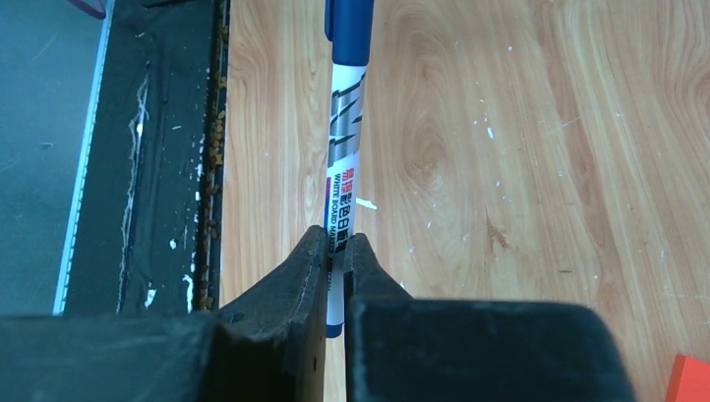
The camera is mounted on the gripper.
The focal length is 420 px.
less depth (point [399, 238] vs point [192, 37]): point [399, 238]
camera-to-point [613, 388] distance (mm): 31
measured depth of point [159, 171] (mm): 362
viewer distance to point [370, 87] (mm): 333
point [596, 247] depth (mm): 262
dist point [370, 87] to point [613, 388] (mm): 320
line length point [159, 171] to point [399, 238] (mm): 216
